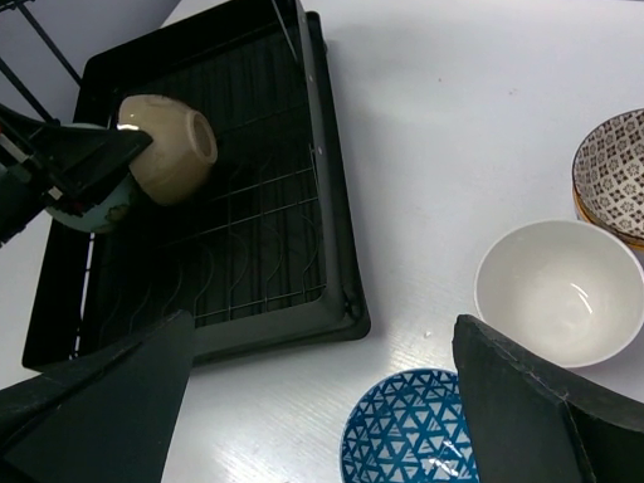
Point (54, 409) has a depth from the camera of 8 cm.
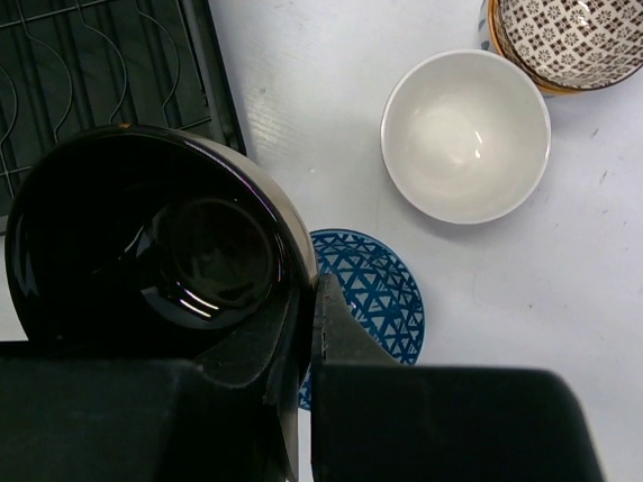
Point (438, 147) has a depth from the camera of 35 cm.
